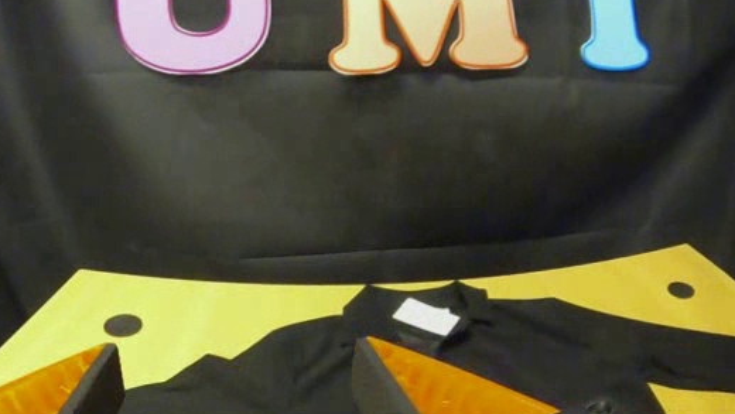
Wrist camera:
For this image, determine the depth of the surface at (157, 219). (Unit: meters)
0.713 meters
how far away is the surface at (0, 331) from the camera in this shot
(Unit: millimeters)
700 millimeters
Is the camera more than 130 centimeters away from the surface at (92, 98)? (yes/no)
No
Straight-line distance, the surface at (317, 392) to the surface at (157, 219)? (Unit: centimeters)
47.8 centimeters
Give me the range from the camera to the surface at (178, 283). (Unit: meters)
0.618 meters
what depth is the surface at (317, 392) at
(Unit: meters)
0.403 meters
